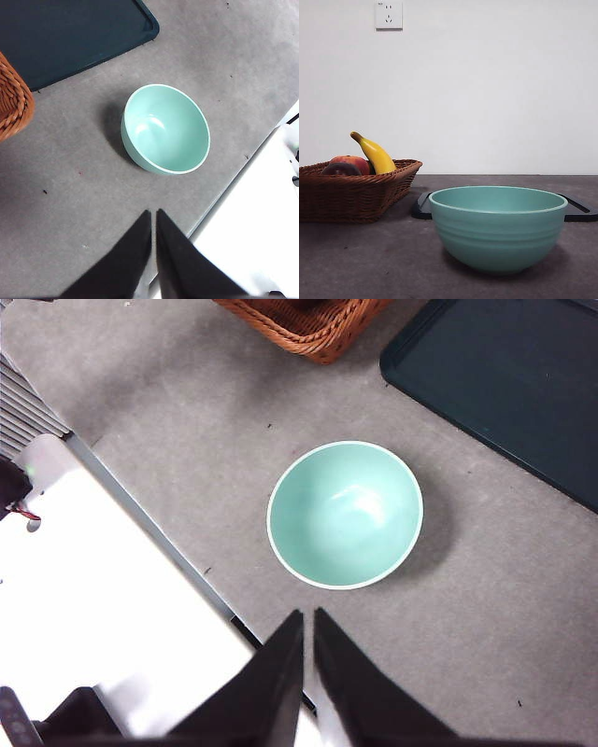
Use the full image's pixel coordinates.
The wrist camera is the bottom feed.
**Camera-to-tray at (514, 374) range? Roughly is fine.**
371mm

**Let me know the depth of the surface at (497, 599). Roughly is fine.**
321mm

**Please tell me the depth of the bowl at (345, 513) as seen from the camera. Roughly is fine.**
377mm

